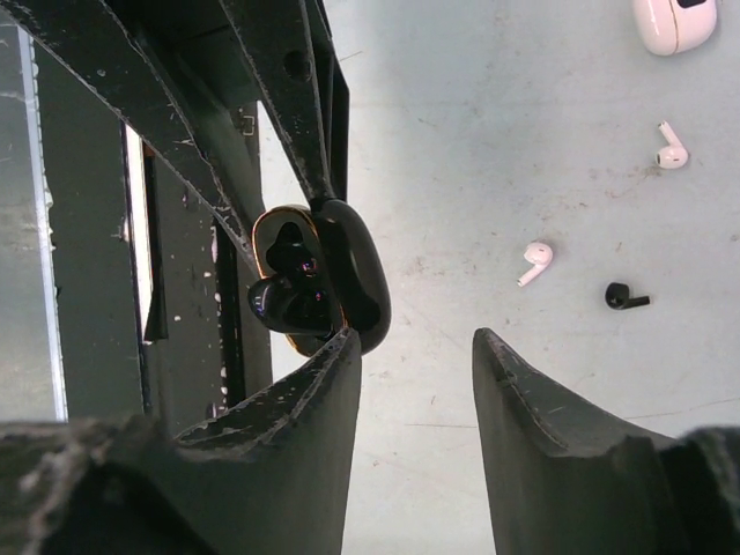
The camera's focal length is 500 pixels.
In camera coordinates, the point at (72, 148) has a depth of 36.6 cm.
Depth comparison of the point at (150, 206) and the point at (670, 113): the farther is the point at (150, 206).
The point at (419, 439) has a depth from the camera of 35.1 cm.
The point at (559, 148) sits 32.1 cm from the camera.
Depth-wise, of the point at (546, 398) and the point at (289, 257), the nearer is the point at (546, 398).
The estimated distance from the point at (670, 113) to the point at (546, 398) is 30.5 cm.
